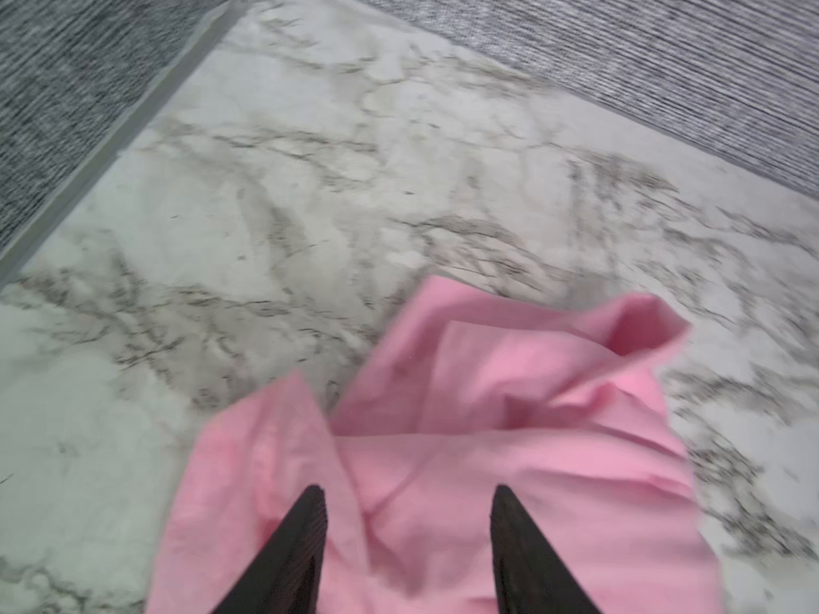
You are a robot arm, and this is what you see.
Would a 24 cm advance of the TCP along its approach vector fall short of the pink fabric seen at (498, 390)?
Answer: No.
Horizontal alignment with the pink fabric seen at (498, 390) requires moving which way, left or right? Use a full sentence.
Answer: With respect to the fingers, the pink fabric seen at (498, 390) is located on the right.
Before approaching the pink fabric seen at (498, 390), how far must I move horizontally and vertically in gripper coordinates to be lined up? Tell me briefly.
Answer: Shift 5.4 cm to the right and 4.2 cm down.
